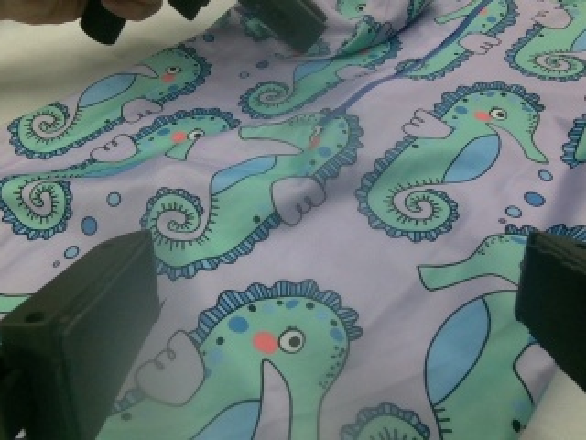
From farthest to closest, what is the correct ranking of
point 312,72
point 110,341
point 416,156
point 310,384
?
1. point 312,72
2. point 416,156
3. point 310,384
4. point 110,341

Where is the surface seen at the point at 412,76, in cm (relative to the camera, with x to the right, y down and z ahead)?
(6.7, -8.1, 22.1)

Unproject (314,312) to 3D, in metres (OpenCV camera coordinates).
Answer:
(0.008, 0.033, 0.142)

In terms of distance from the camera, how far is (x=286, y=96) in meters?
0.231

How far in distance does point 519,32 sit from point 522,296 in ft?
0.743

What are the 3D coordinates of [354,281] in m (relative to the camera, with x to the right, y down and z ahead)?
(0.023, 0.023, 0.150)

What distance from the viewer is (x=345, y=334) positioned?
5.36 inches

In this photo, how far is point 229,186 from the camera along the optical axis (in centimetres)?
17.2

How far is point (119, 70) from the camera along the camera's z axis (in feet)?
0.881

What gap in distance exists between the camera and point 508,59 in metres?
0.232

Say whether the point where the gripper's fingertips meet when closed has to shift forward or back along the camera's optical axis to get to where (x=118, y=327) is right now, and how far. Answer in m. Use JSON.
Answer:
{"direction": "back", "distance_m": 0.037}

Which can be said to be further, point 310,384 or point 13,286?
point 13,286

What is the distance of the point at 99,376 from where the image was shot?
0.068m

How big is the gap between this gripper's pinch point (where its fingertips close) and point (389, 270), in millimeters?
49

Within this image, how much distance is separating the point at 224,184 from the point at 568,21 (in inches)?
9.71

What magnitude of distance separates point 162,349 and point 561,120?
210 millimetres

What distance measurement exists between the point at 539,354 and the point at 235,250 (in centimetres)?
11.0

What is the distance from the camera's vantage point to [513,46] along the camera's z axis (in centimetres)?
23.9

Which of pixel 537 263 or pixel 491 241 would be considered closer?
pixel 537 263

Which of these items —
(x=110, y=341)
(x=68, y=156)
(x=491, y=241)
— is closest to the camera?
(x=110, y=341)

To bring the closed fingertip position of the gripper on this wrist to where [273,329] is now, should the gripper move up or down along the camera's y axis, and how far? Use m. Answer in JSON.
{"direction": "down", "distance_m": 0.032}

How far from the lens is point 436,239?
158 millimetres

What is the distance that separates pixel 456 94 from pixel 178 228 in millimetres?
162

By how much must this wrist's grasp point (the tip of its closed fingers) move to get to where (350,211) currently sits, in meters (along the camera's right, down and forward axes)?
(0.014, -0.010, 0.060)

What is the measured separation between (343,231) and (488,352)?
0.226 feet

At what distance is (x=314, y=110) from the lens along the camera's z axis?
0.206 m

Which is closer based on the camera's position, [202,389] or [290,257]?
[202,389]
